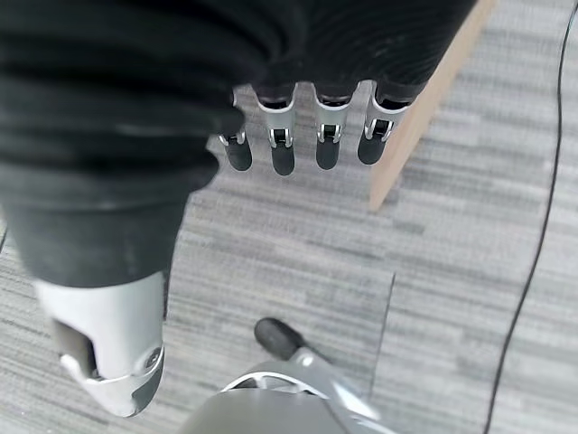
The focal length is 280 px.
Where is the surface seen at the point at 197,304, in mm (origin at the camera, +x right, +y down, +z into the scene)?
(-171, 167, 637)

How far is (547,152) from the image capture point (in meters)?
0.600

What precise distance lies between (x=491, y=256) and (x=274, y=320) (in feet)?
1.524

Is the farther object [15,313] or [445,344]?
[15,313]

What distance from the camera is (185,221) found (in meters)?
0.674

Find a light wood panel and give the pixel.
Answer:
(425, 126)

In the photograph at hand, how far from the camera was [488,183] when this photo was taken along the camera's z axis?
60.4 centimetres

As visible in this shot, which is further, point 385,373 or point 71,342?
point 385,373

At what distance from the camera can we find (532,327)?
548 millimetres

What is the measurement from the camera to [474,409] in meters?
0.540

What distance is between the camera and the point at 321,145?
181 mm

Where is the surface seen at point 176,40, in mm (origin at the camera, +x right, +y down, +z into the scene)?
(-17, -33, 49)

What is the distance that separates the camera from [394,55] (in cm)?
7.6

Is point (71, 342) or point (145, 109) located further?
point (71, 342)

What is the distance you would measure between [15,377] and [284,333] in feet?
2.079

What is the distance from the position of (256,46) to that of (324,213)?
0.585 metres

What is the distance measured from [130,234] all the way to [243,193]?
61.3cm

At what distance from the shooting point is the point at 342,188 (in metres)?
0.639
